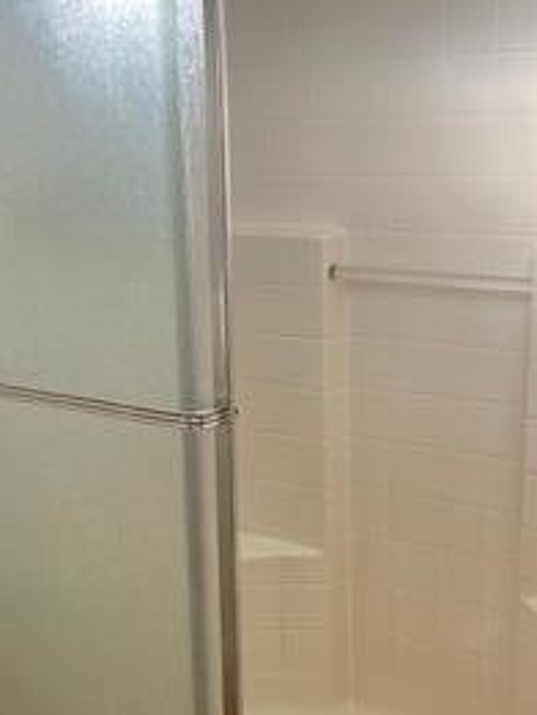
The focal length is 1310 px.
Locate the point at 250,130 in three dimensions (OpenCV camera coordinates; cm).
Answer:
(-4, -51, 310)

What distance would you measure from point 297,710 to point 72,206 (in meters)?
1.38

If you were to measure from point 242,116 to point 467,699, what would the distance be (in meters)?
1.42

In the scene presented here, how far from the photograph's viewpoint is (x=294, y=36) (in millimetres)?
3013

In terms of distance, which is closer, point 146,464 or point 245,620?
point 146,464

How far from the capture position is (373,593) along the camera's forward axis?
120 inches

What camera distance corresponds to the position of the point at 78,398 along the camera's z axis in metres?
2.24

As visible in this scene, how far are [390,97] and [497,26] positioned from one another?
268mm

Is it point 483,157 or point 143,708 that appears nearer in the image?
point 143,708

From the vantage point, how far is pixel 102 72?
83.0 inches

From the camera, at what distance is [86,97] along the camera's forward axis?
213cm

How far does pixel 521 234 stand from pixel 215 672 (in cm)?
113

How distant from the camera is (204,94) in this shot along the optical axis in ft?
6.55

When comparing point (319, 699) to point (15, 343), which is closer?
point (15, 343)

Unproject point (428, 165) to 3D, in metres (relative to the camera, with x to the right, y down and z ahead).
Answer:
(0.33, -0.40, 2.86)

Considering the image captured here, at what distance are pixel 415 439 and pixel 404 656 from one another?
0.50 metres

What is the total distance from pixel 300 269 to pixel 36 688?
112 centimetres

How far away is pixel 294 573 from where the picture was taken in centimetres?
302

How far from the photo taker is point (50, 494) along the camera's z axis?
2344mm

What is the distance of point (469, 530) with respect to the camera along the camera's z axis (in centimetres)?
287

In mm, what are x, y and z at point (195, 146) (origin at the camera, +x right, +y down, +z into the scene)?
(-111, -313, 2024)
